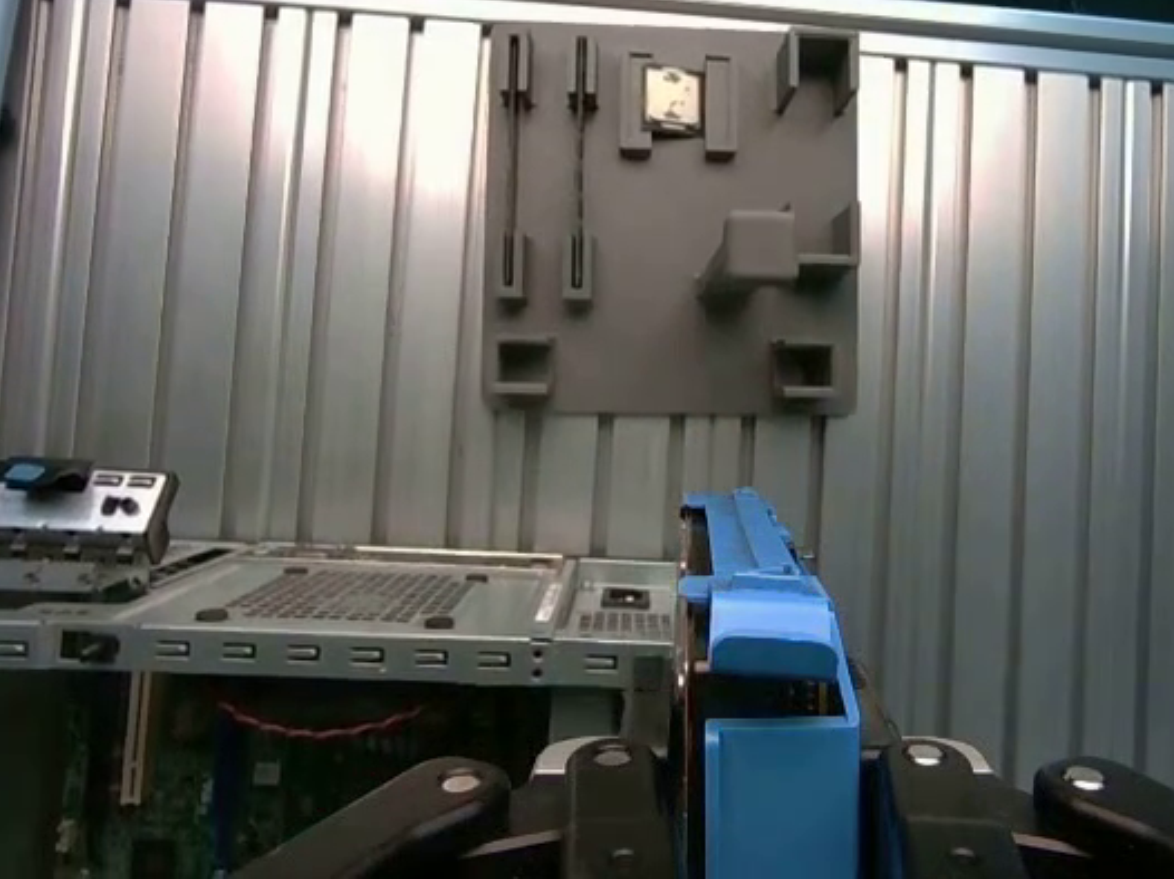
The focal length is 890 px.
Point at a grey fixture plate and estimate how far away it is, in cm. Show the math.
Location: (628, 342)
Edge pixels: (668, 414), (675, 31)
Apparent span = √((675 - 668)² + (414 - 31)²) = 383 px
Real span ≈ 21.5 cm
Distance from the camera = focal length × real span / apparent span = 890 × 21.5 / 383 = 50.0 cm
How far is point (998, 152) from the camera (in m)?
0.522
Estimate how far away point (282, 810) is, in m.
0.449
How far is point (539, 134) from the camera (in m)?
0.487
